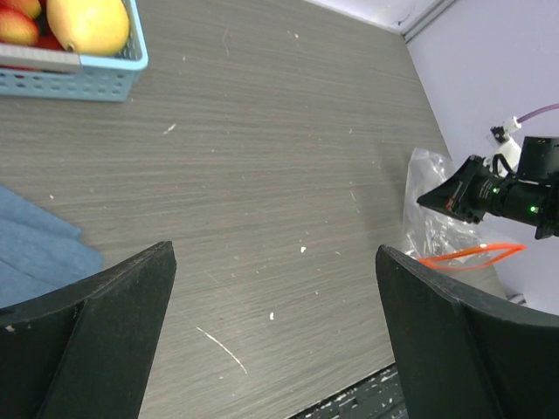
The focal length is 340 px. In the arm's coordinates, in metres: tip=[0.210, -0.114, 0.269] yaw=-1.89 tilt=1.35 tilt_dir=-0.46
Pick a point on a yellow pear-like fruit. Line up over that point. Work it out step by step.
Yellow pear-like fruit: at (88, 26)
Spot straight below the gripper: (144, 316)
Offset right in the picture ≈ -0.113 m
Offset up in the picture ≈ 0.249 m
Picture right, in the arm's axes = (cos(yaw), sin(yaw)) = (cos(-1.89), sin(-1.89)) = (-0.314, -0.949)
Picture up, in the arm's axes = (-sin(yaw), cos(yaw)) = (0.949, -0.314)
Move = offset right × picture right + offset up × picture up = -0.113 × (-0.314, -0.949) + 0.249 × (0.949, -0.314) = (0.272, 0.029) m
Target = tip + move = (0.210, -0.114) + (0.272, 0.029) = (0.482, -0.085) m
Distance to move = √(0.272² + 0.029²) = 0.274 m
Lined up already (within 0.02 m)? 0.274 ≥ 0.02, so no
